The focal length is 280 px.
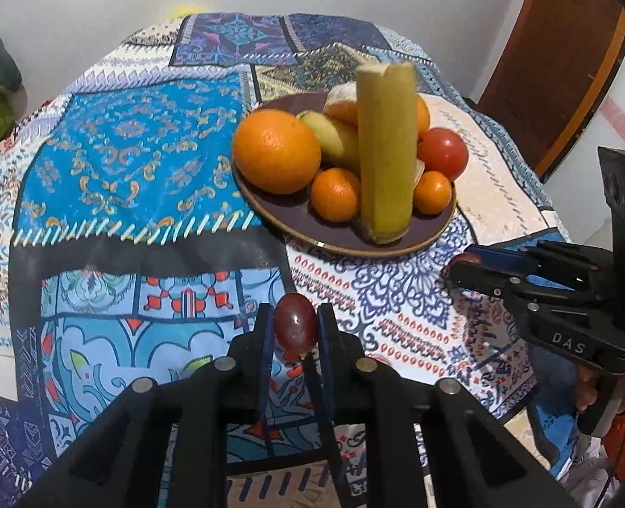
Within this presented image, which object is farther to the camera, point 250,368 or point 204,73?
point 204,73

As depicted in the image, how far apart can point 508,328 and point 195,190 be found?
261 millimetres

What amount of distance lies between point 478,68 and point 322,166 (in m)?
2.241

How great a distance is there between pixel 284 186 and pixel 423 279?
115mm

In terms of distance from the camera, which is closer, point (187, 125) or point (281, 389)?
point (281, 389)

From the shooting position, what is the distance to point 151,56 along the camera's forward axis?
28.0 centimetres

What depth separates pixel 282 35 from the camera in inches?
15.68

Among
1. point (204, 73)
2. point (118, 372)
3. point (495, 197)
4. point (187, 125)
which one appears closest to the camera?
point (118, 372)

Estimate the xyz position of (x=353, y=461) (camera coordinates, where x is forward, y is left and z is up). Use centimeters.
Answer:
(11.2, -2.3, -10.9)

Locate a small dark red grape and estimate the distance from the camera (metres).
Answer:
[295,322], 0.121 metres

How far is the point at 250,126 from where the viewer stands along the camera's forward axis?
6.21 inches

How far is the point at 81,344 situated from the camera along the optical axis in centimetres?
11.0

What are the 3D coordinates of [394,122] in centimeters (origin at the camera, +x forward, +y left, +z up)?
(12.7, -4.4, 6.8)

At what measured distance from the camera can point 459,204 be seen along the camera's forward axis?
233 mm

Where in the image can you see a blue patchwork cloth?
(127,168)

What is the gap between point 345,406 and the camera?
0.226 ft

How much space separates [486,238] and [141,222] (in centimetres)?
28.9

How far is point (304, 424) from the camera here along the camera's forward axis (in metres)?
0.122

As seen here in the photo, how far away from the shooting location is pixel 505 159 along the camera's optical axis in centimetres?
31.0
